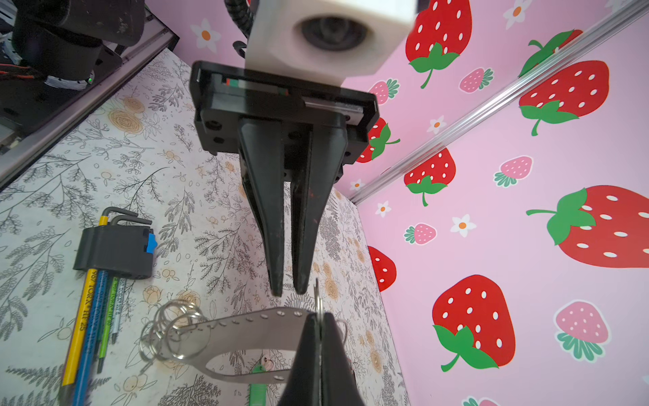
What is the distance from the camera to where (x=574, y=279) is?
46.0 cm

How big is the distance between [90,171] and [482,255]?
77.2cm

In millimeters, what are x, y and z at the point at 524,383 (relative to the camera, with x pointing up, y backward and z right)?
(-339, -443, 398)

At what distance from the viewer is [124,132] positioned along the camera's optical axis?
1.044 feet

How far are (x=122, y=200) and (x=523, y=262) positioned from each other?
0.76 meters

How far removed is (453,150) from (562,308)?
48.1 centimetres

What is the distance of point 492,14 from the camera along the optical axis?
57.8cm

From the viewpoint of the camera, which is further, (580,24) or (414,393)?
(580,24)

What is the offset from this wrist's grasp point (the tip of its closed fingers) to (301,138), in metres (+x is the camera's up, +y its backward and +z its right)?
(0.081, -0.031, -0.010)

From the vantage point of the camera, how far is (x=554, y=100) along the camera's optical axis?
0.63 m

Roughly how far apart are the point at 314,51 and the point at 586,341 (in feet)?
2.19

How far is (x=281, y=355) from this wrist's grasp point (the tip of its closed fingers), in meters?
0.29

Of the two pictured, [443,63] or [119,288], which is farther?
[443,63]

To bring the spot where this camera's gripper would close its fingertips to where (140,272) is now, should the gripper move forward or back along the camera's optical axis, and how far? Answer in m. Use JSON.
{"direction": "forward", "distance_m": 0.135}

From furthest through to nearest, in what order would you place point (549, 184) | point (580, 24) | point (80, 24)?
point (580, 24) → point (549, 184) → point (80, 24)

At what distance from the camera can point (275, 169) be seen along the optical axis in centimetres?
11.0

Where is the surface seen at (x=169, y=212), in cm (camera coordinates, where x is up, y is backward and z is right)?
(-1.9, -30.8, -20.5)

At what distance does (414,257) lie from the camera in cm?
69.4

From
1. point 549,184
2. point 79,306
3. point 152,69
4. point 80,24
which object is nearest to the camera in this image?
point 79,306

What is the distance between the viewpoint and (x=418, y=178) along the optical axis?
81.4cm

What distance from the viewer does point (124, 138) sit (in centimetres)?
31.2

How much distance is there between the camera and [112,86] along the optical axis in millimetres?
337

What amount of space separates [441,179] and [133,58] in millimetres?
830

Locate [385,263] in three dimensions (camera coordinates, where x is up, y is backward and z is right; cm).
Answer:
(-20.1, -74.8, 21.2)

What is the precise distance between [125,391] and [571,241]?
2.526 ft

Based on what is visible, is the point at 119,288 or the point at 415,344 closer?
the point at 119,288

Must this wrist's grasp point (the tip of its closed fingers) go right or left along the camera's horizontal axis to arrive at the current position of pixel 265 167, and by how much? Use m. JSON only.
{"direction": "left", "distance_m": 0.025}
